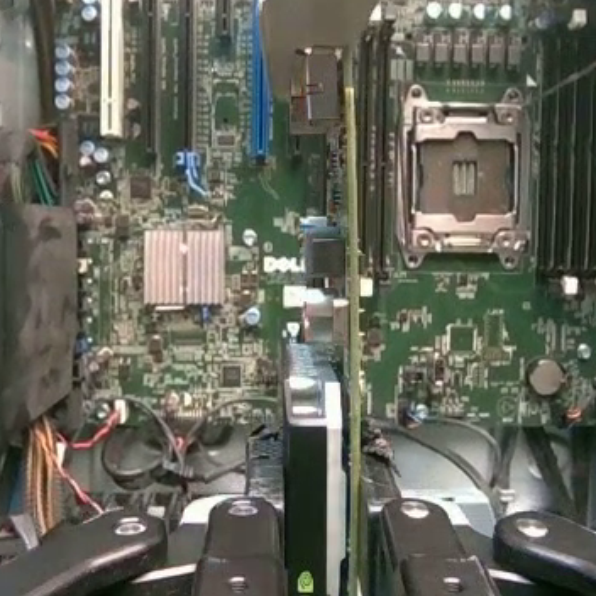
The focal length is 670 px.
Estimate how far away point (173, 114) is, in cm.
37.2
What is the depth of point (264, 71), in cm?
36.8
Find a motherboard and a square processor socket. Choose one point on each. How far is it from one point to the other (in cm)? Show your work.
Motherboard: at (209, 183), depth ≈ 37.5 cm
Square processor socket: at (464, 153), depth ≈ 37.7 cm
Offset across the image ≈ 14.5 cm
Depth offset = 37.7 - 37.5 = 0.2 cm
Distance = sqrt(offset across the image^2 + depth offset^2) = sqrt(14.5^2 + 0.2^2) = 14.5 cm
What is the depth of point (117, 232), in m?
0.374
